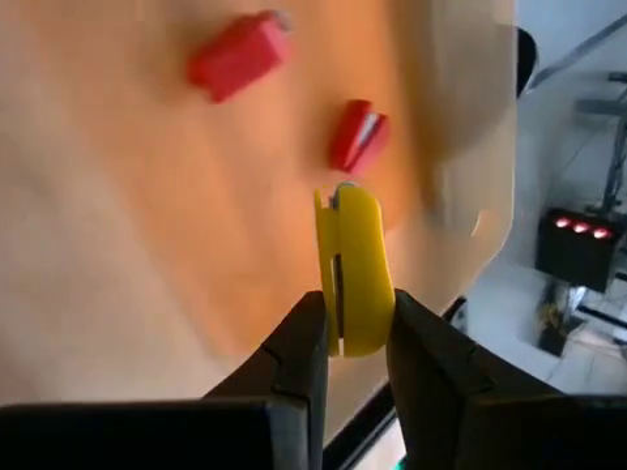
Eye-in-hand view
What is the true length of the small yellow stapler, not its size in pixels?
4.0 cm, roughly.
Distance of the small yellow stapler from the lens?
Close to 9.4 cm.
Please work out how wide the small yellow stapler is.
Best guess: 1.5 cm.
